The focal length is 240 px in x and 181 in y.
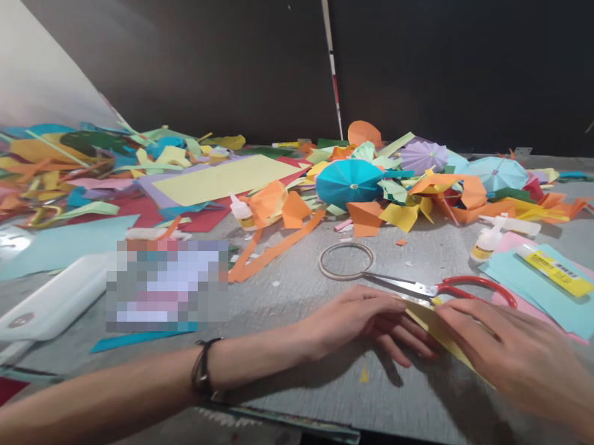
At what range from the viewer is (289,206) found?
0.46 m

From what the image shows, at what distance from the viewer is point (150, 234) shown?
520mm

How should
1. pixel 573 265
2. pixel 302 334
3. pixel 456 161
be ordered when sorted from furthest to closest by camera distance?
pixel 456 161 → pixel 573 265 → pixel 302 334

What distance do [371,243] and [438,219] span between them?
0.15 metres

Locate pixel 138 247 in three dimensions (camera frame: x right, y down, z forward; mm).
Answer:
(-255, 53, 517)

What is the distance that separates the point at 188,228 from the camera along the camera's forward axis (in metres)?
0.55

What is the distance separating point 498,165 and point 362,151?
0.30 meters

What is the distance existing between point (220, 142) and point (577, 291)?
1033 millimetres

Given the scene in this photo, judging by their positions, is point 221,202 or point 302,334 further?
point 221,202

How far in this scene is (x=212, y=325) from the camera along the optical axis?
34.8 cm

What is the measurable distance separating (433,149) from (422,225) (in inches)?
10.28

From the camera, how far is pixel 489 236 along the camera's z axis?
0.28 metres

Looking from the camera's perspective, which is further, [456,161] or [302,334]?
[456,161]

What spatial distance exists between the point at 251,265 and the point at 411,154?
0.45 meters

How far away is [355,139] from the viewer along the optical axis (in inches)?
26.63

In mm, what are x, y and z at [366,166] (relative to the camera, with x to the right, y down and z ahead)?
(132, -145, 442)

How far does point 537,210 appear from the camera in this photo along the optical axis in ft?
1.11

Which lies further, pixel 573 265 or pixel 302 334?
pixel 573 265

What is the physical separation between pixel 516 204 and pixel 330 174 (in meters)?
0.36

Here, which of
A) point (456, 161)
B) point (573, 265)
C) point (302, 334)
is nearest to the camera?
point (302, 334)

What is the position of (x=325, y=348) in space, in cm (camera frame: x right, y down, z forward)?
(2.9, 15.4, 23.3)

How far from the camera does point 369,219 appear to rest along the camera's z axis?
428mm

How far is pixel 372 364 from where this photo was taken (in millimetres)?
254
